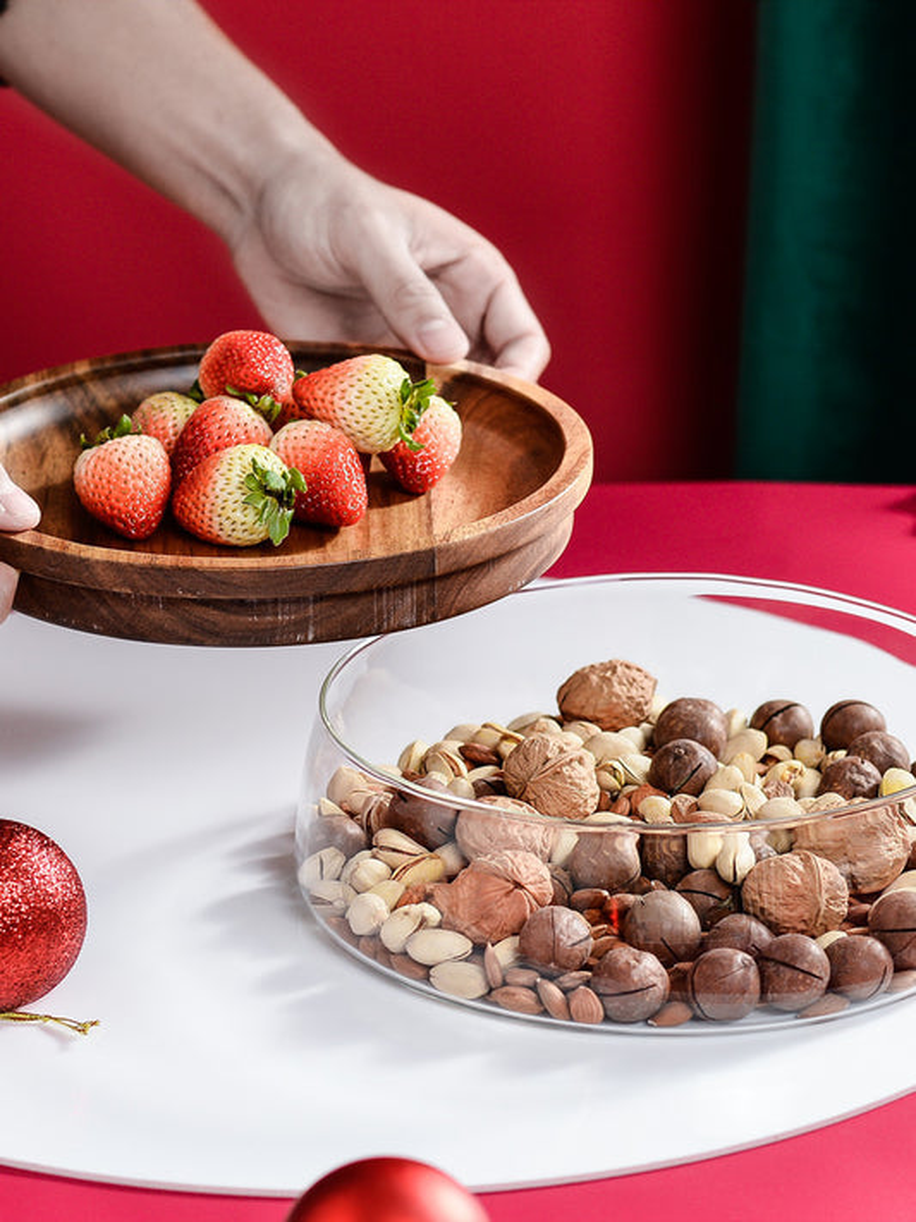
Question: Measured side to side, is the strawberry near x=363, y=399 larger than 7 centimeters? Yes or no?
Answer: No

Question: Measured side to side, is the walnut near x=494, y=896 larger than 6.3 centimeters? Yes or no?
Answer: No

Question: How far from the camera would you say the strawberry near x=363, y=399 is?
Answer: Around 89.3 centimeters

Question: What's the z-distance of the walnut near x=494, y=896 from the camera?
Answer: Around 71.4 centimeters

